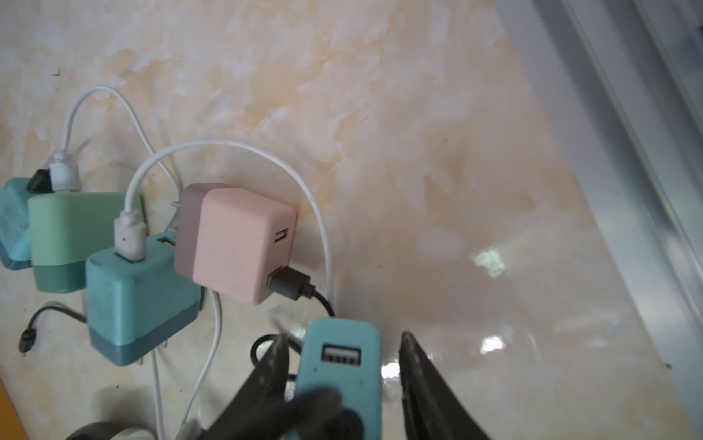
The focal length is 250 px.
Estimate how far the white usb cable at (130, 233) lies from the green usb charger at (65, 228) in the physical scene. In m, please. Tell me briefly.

0.048 m

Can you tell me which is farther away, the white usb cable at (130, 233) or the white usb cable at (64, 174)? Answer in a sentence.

That would be the white usb cable at (64, 174).

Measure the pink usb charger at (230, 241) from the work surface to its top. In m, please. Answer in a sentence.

It stands 0.027 m high.

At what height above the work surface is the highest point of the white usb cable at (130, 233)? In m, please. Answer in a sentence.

Its top is 0.039 m up.

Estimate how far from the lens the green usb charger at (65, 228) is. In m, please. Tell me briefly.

0.118 m, roughly.

